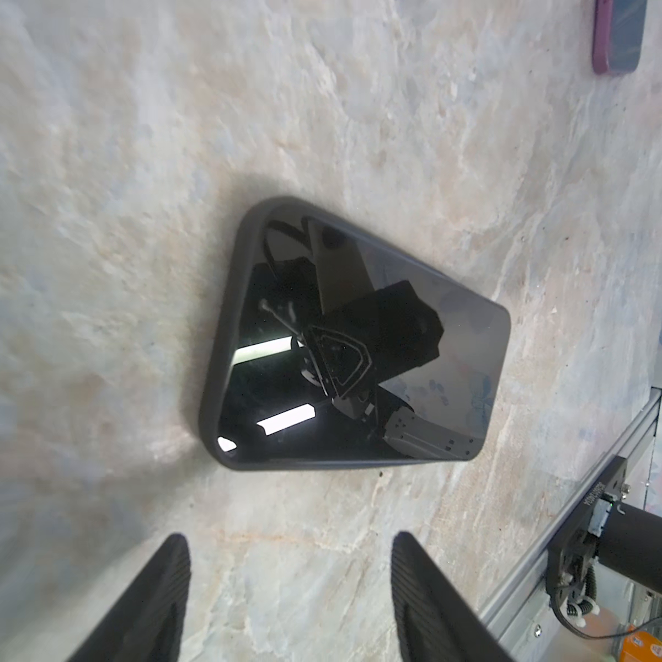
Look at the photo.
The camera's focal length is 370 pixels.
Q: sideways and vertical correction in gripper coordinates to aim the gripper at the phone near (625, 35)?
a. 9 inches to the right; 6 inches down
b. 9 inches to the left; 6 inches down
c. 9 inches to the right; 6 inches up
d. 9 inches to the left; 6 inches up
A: c
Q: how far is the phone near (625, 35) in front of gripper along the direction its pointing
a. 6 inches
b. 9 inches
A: b
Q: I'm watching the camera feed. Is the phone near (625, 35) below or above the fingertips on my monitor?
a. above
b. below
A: a
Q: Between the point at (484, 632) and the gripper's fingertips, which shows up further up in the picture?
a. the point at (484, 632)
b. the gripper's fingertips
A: b
